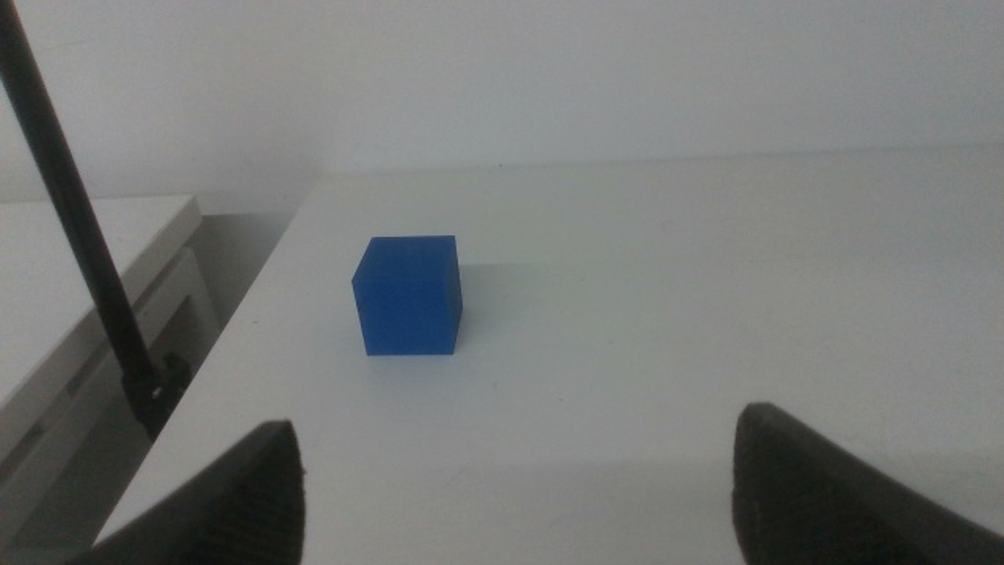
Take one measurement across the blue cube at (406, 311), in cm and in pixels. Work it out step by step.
Actual size ≈ 6.6 cm
Opposite edges: (405, 237), (408, 354)
Apparent size = √((408 - 405)² + (354 - 237)²) = 117 px
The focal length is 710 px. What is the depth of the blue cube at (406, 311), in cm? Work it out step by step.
Distance = focal length · actual size / apparent size = 710 · 6.6 / 117 = 40.1 cm
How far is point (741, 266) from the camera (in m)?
0.459
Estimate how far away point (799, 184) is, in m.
0.566
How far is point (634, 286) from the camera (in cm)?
44.4
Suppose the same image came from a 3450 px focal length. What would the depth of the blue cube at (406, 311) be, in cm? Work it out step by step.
Distance = focal length · actual size / apparent size = 3450 · 6.6 / 117 = 194.6 cm
